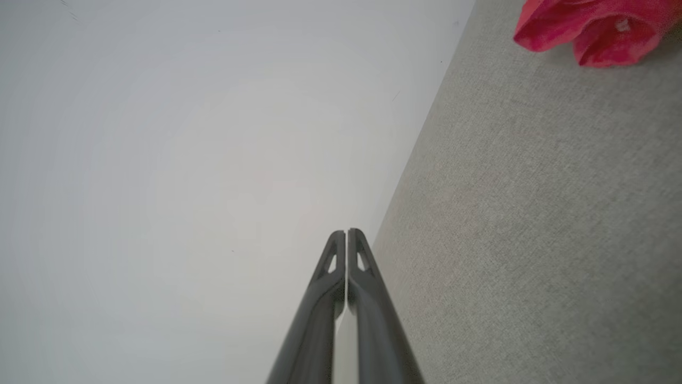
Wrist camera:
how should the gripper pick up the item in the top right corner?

gently pinch a raised fold

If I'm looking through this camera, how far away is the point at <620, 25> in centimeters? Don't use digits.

Twelve centimetres

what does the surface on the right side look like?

plain grey, finely textured

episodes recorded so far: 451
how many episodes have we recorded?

We've recorded 451 episodes so far.

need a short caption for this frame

A gripper points along a grey surface beside a pale backdrop, with a crumpled red item at the edge of view.

